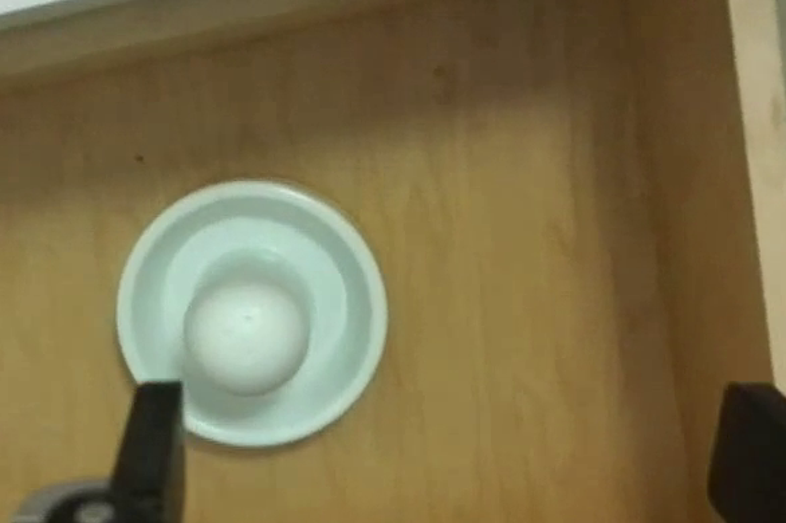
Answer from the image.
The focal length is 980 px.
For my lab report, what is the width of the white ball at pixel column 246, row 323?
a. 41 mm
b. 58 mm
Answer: a
